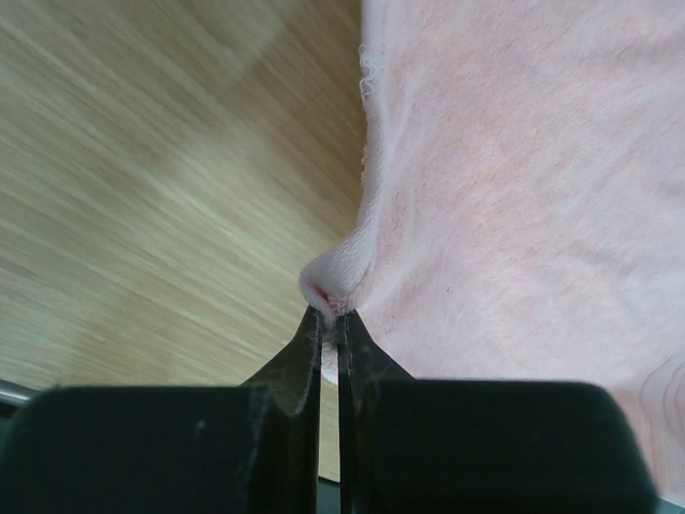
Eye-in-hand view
real distance point <203, 432> to point <489, 183> ... 29.6 centimeters.
real distance point <136, 233> to point <481, 411> ... 24.1 centimeters.
real distance point <46, 449> to point <603, 174> ... 37.3 centimeters.
far object point <603, 174> vs point <203, 432> ... Point <603, 174>.
point <489, 183> depth estimate ... 29.7 centimeters.
